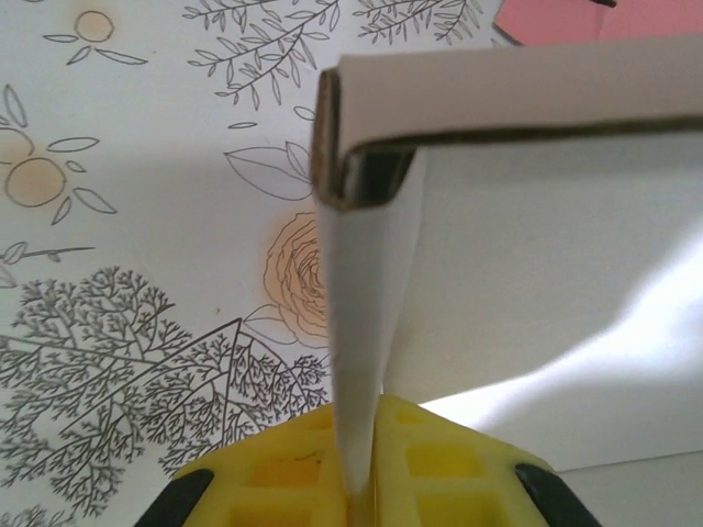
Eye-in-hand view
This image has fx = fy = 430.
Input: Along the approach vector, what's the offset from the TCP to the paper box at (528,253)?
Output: Approximately 0.036 m.
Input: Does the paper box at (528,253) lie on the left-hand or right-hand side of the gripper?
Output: Confirmed: right.
